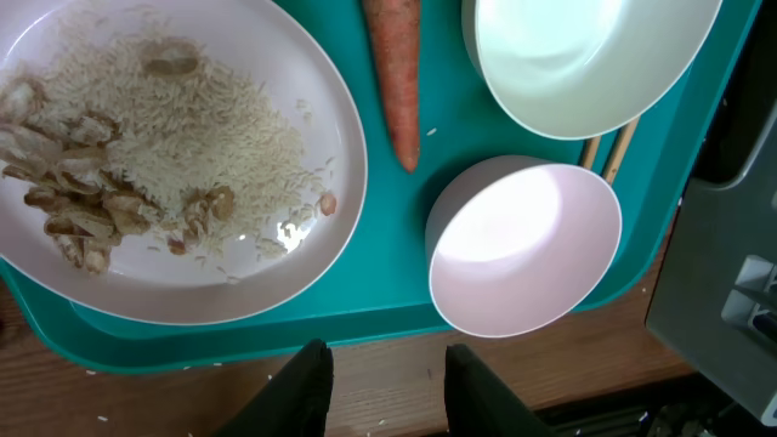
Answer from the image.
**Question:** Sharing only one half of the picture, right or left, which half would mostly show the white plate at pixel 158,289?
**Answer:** left

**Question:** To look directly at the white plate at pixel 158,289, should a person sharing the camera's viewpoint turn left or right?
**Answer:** left

